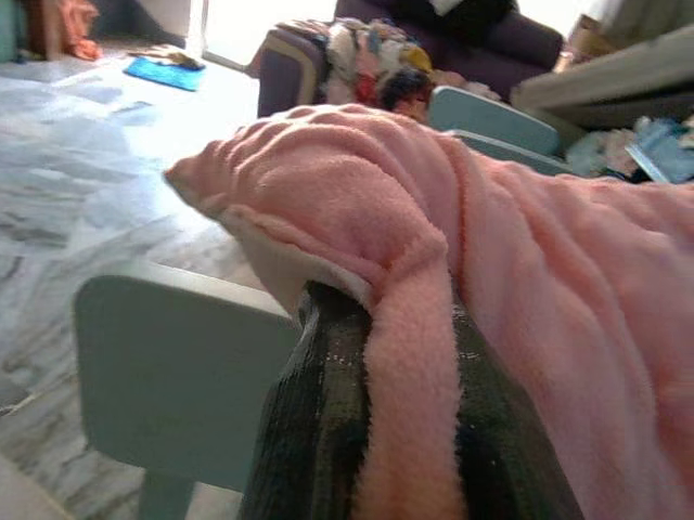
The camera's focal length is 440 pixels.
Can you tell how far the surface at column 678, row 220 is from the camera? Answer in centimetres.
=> Roughly 15.0 cm.
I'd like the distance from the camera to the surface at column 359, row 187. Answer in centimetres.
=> The surface at column 359, row 187 sits about 8.4 cm away.
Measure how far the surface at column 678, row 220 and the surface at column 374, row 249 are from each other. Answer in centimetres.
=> Just about 13.2 cm.
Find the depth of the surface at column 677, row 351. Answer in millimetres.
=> The depth is 110 mm.
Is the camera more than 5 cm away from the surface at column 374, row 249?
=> Yes.
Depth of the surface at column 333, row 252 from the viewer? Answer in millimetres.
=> It's roughly 79 mm from the lens.
